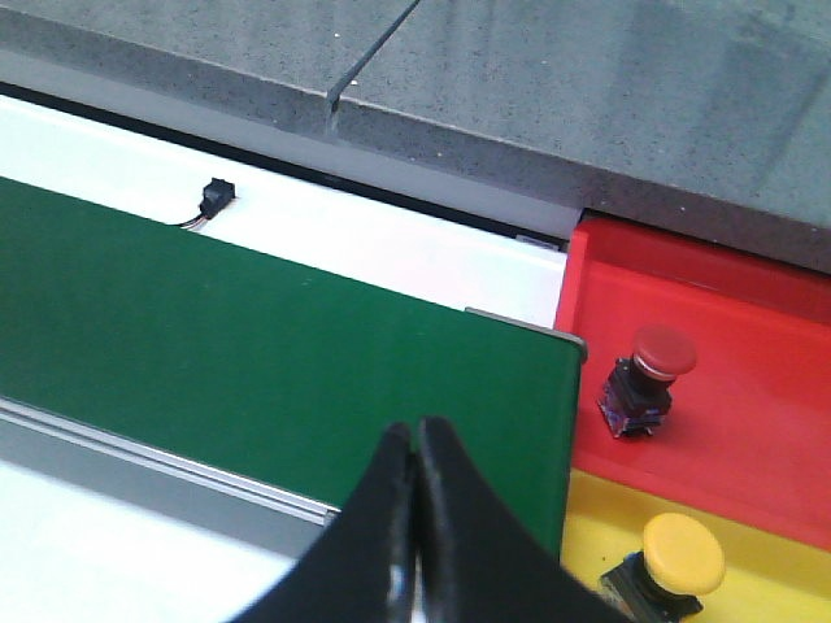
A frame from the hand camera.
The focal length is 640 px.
If the gripper slid straight sideways into the yellow cap near (682,552), which side of the yellow cap near (682,552), as the camera sees it, would take the hit, left or right? Format: JSON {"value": "left"}
If you stood in front of the camera looking at it, would the yellow tray near (777,580) be on your right? Format: JSON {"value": "no"}
In a horizontally flipped, selfie-style version of this photo, is the red tray near (740,451) on the right or left? Format: JSON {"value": "left"}
